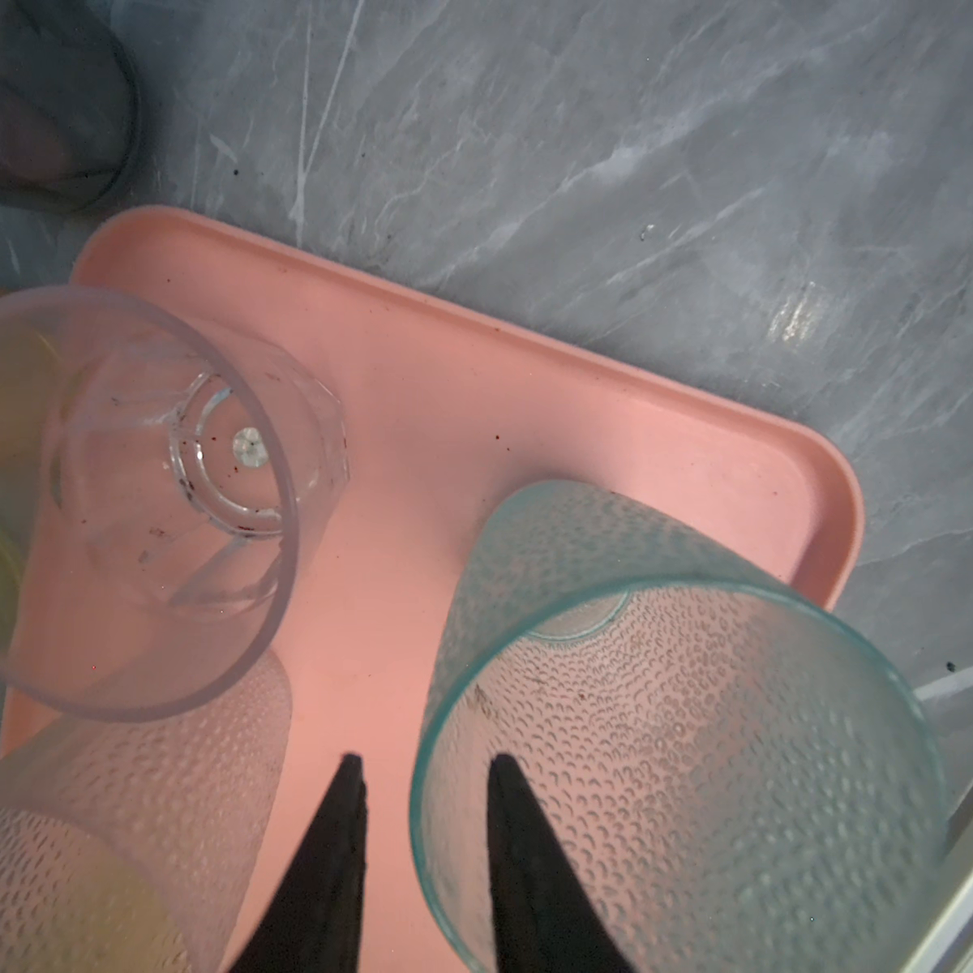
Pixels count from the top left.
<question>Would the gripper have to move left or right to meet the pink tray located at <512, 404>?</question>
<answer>Right.</answer>
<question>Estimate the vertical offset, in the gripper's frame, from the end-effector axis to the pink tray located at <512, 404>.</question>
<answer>2.5 centimeters up.</answer>
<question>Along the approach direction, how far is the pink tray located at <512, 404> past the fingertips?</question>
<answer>About 11.4 centimeters.</answer>
